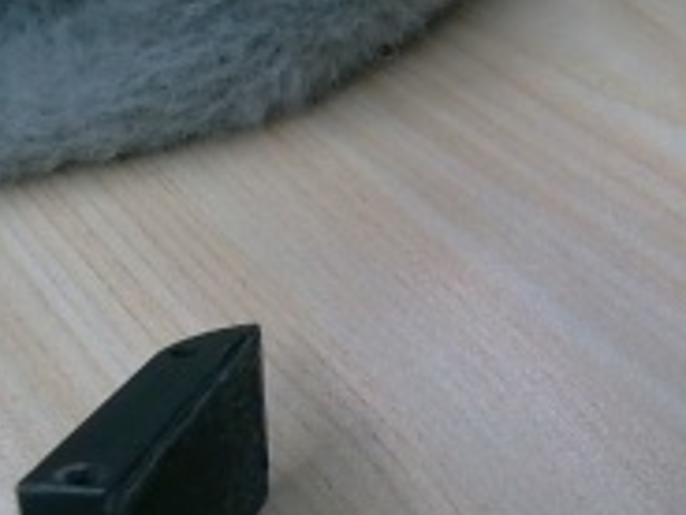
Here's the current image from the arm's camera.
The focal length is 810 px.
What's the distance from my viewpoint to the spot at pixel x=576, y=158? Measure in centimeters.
13 centimeters
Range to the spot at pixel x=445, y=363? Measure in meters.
0.11 meters
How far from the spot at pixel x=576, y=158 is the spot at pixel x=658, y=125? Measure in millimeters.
16 millimeters
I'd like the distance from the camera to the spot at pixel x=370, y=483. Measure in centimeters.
11 centimeters
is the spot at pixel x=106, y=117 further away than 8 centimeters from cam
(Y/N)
Y
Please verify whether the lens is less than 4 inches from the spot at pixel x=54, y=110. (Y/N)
N
